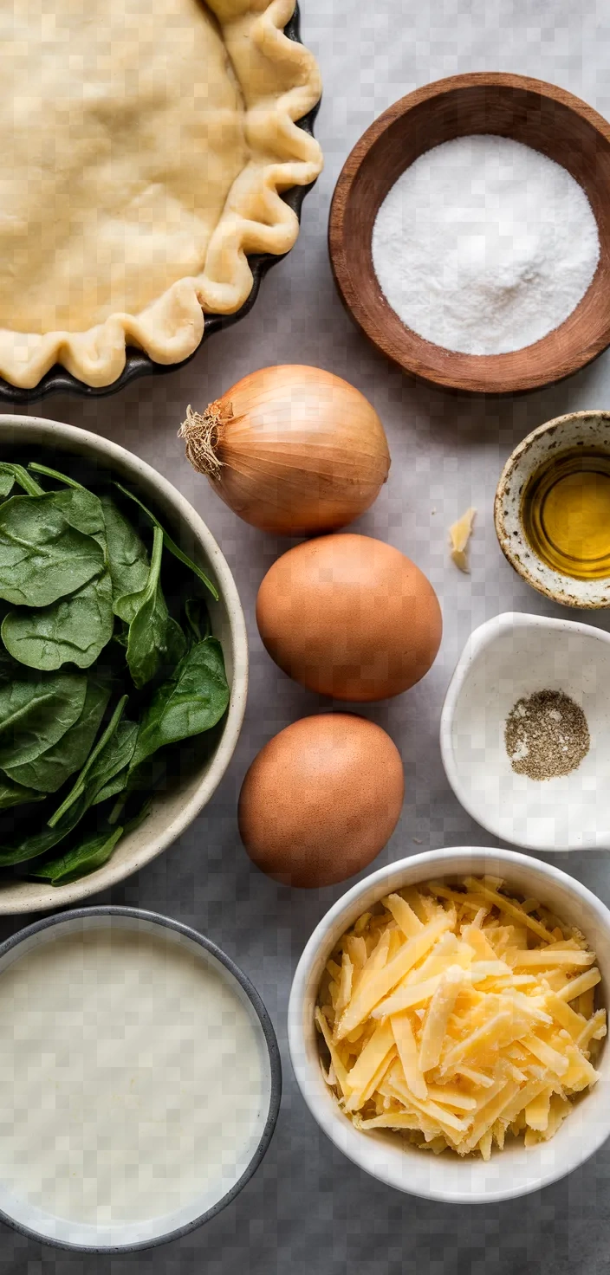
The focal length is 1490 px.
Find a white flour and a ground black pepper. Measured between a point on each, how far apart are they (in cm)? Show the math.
White flour: at (485, 245), depth: about 52.1 cm
Ground black pepper: at (547, 734), depth: about 52.8 cm
Offset in the image plane: about 17.3 cm
Depth offset = 52.8 - 52.1 = 0.7 cm
Total distance = sqrt(offset in the image plane^2 + depth offset^2) = sqrt(17.3^2 + 0.7^2) = 17.3 cm
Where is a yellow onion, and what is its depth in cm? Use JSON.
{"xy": [291, 449], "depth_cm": 48.4}
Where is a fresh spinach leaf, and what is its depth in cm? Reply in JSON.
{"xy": [150, 624], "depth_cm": 46.7}
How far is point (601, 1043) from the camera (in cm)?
48.9
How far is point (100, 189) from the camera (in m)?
0.499
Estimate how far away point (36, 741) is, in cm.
45.6
